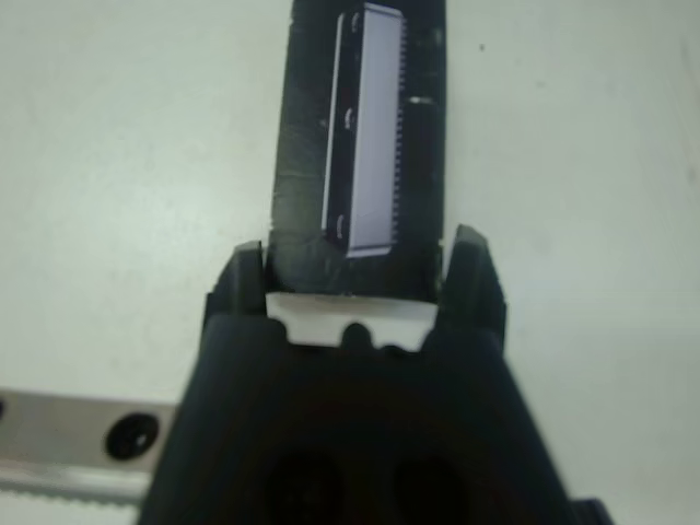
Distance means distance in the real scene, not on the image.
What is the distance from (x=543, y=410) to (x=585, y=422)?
0.022m

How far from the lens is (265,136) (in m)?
0.156

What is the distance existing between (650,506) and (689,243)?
13.1cm

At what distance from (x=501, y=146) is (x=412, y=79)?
0.075 m

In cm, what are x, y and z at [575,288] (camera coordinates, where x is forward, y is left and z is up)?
(15.8, -12.1, -1.2)

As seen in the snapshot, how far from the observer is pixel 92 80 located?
0.154 m

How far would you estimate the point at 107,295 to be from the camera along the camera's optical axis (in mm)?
143

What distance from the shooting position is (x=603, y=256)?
0.161 m

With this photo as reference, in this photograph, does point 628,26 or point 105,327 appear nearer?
point 105,327

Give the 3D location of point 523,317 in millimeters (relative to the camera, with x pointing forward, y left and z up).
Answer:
(154, -92, -26)

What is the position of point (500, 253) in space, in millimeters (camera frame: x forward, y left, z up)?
(158, -83, 5)

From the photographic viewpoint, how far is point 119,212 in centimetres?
14.8

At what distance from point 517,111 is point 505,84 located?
1.6 cm

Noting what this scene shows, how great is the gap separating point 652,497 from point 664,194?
15.0 centimetres

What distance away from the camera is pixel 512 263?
15.8 centimetres

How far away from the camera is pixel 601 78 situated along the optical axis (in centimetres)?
17.6

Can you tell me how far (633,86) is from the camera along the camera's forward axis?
0.576 ft

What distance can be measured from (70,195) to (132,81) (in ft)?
0.206

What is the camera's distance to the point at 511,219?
162 mm
